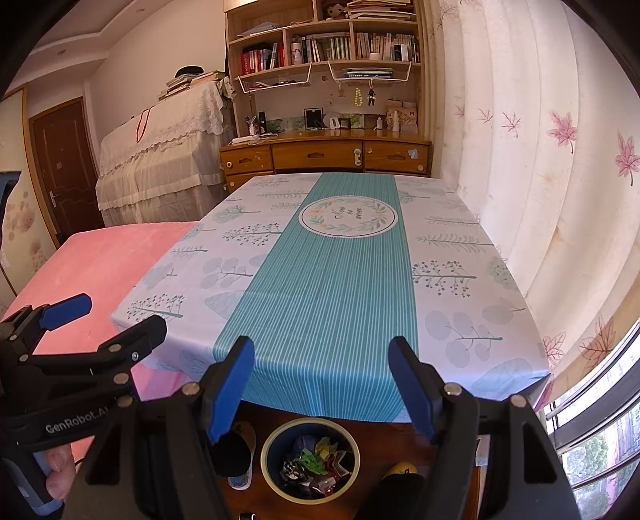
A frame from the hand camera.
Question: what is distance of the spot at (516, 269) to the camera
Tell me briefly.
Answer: Somewhere near 36.6 cm.

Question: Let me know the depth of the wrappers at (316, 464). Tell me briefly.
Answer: Roughly 52.6 cm from the viewpoint.

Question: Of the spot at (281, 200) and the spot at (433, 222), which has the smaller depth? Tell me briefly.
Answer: That's the spot at (433, 222).

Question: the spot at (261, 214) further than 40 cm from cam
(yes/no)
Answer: Yes.

